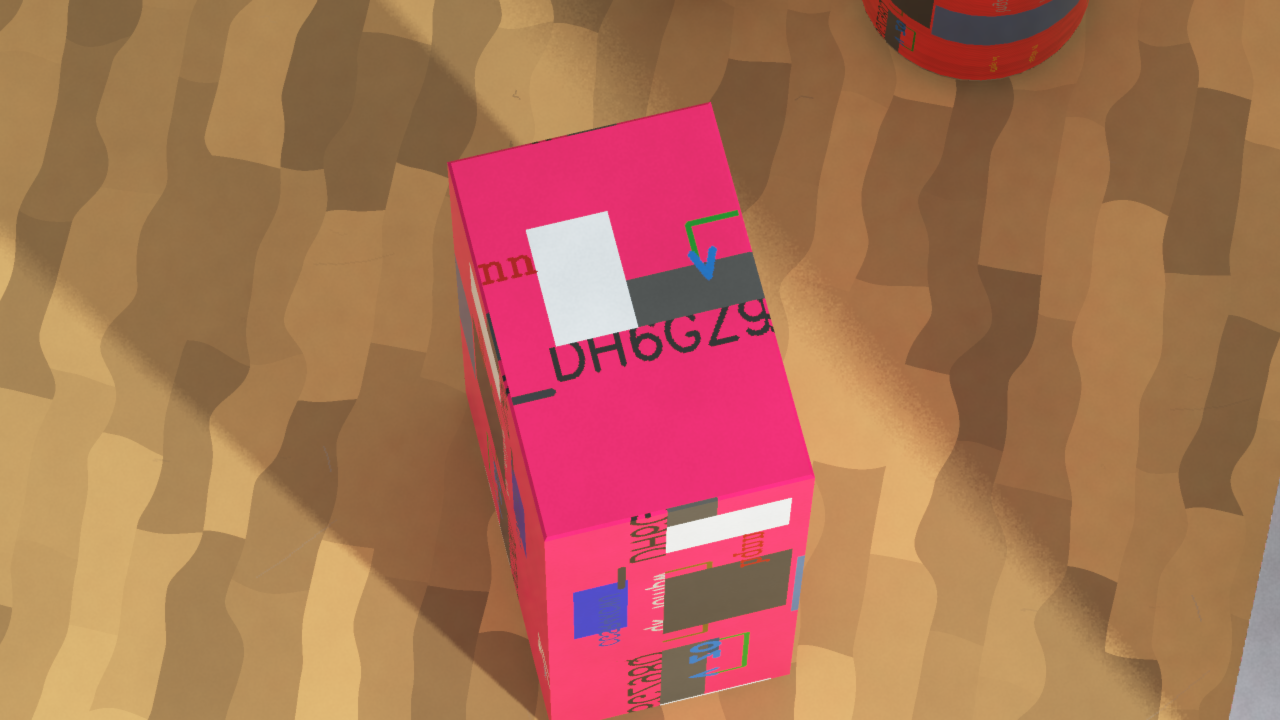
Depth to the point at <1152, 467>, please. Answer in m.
around 1.30 m

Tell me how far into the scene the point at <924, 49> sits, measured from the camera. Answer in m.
around 1.33 m

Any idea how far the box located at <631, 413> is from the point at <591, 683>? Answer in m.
around 0.13 m

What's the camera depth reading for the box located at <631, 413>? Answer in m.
around 1.13 m

